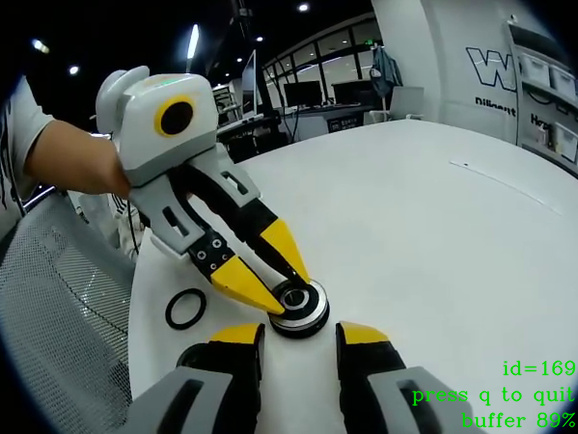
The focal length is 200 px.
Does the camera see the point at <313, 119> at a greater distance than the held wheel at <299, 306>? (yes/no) yes
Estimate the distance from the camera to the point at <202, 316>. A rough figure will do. Looks like 15 centimetres.
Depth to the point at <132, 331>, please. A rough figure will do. The point at <132, 331> sits about 14 centimetres away.
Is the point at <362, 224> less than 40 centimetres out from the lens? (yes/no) yes
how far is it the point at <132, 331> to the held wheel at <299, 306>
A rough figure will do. Just about 18 centimetres.
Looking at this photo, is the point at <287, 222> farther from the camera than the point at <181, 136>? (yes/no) yes
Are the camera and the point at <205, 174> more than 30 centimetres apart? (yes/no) no
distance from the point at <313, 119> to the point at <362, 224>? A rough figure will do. 209 centimetres
